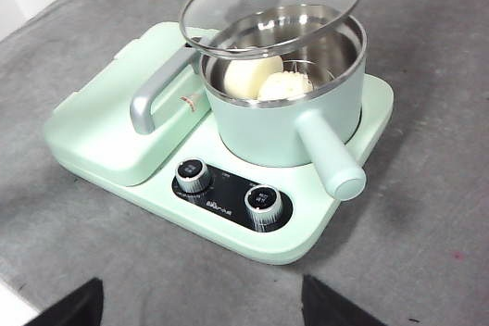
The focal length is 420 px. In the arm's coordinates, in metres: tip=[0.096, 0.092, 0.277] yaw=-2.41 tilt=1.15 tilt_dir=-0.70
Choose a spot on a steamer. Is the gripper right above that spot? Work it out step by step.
Steamer: pixel (285, 118)
Where the gripper would land: below the picture
Error right in the picture ≈ 0.039 m
Error up in the picture ≈ 0.235 m
Picture right, in the arm's axes = (cos(yaw), sin(yaw)) = (cos(-2.41), sin(-2.41)) = (-0.744, -0.668)
Picture up, in the arm's axes = (-sin(yaw), cos(yaw)) = (0.668, -0.744)
Move = error right × picture right + error up × picture up = 0.039 × (-0.744, -0.668) + 0.235 × (0.668, -0.744) = (0.128, -0.201) m
Goal = tip + move = (0.096, 0.092) + (0.128, -0.201) = (0.224, -0.109) m
Length of the move = √(0.128² + (-0.201)²) = 0.238 m
Lined up (within 0.02 m)? 0.238 ≥ 0.02, so no
